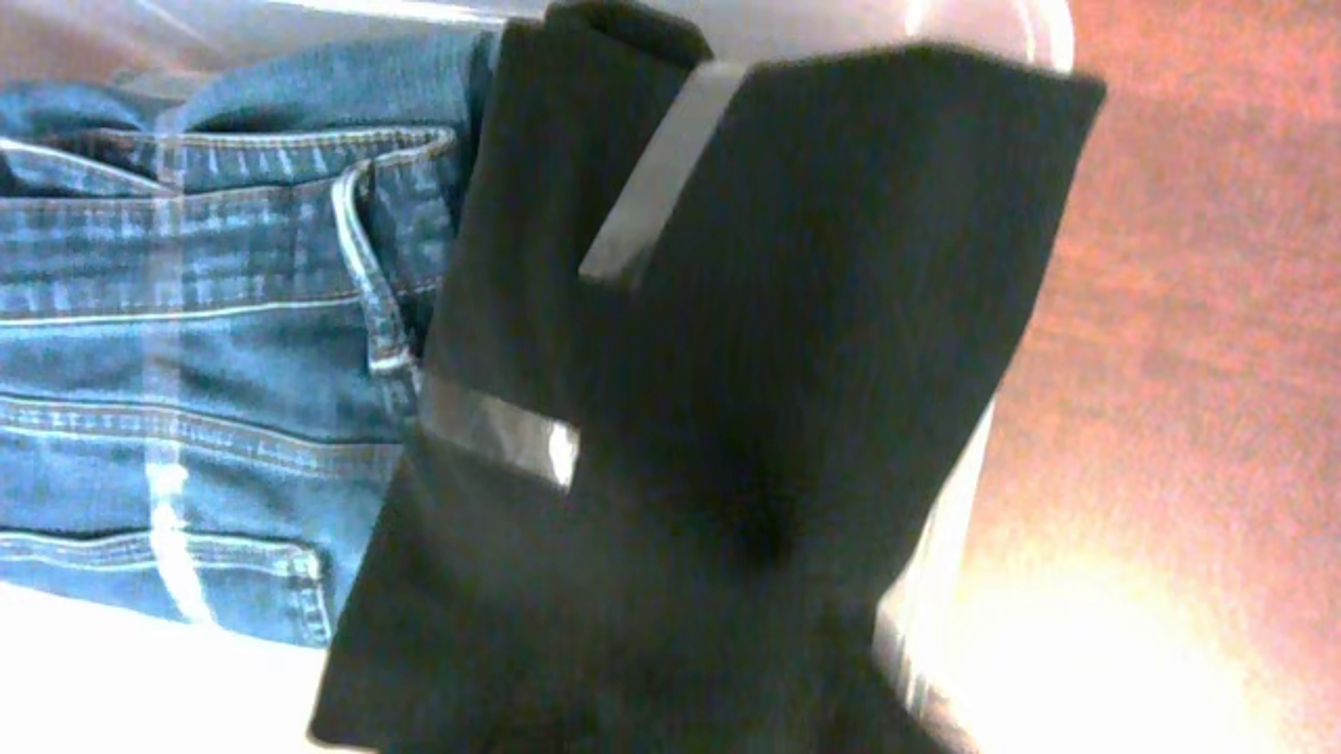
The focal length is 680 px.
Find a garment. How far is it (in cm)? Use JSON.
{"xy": [231, 220], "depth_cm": 21.2}
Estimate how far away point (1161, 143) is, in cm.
25.8
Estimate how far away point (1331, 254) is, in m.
0.25
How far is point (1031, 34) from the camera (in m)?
0.26
